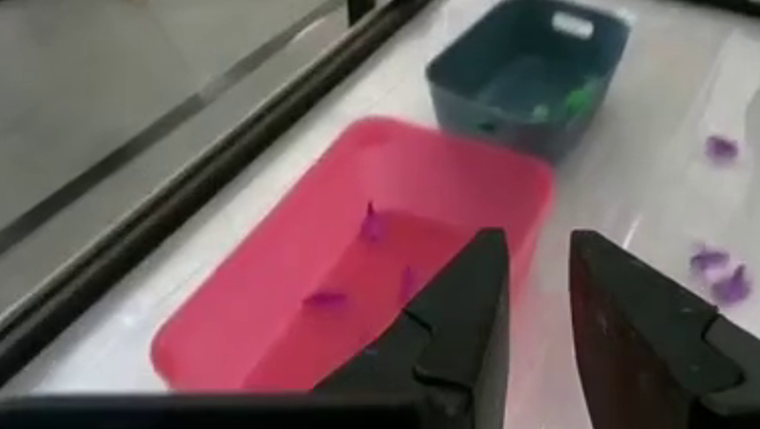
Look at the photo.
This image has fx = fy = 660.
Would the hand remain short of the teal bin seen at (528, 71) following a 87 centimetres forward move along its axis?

no

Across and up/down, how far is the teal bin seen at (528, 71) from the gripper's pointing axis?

right 2.7 centimetres; down 7.1 centimetres

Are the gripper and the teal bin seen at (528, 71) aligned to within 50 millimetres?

no

